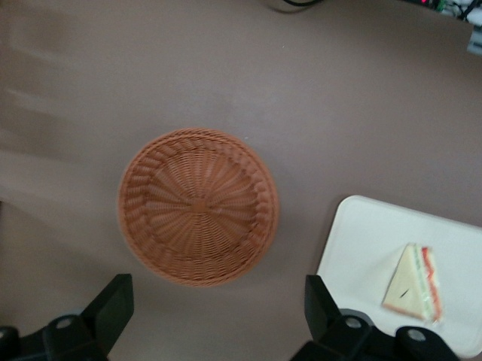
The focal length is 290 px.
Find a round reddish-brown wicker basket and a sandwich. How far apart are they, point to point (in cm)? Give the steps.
Round reddish-brown wicker basket: at (197, 207), depth ≈ 57.0 cm
Sandwich: at (414, 284), depth ≈ 53.2 cm
Gap in the image plane ≈ 42.6 cm
Depth gap = 57.0 - 53.2 = 3.8 cm
Straight-line distance = sqrt(gap in the image plane^2 + depth gap^2) = sqrt(42.6^2 + 3.8^2) = 42.8 cm
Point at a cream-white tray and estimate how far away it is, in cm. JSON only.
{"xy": [361, 241], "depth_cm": 58.1}
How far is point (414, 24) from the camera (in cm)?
53.3
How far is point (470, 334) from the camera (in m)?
0.599
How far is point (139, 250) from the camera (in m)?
0.546
